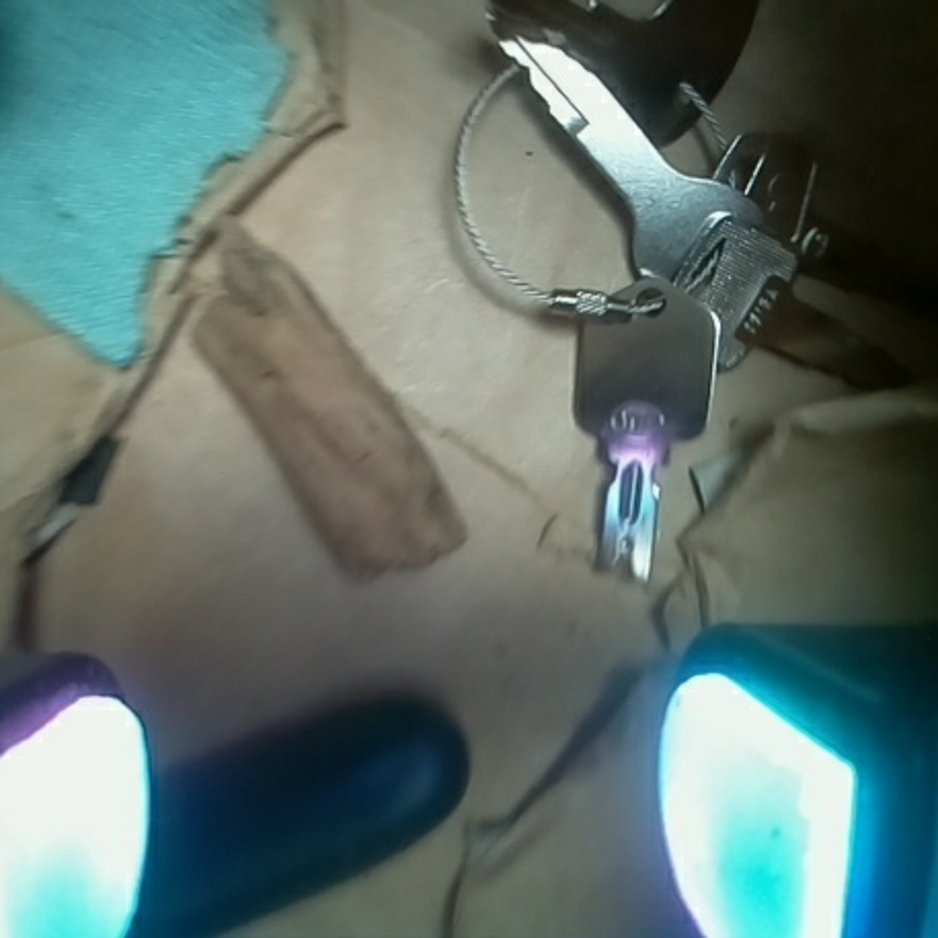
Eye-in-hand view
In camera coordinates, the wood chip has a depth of 11.4 centimeters.
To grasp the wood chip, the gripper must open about 2.2 centimeters.
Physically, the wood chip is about 6.3 centimeters in length.
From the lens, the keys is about 11.8 centimeters away.
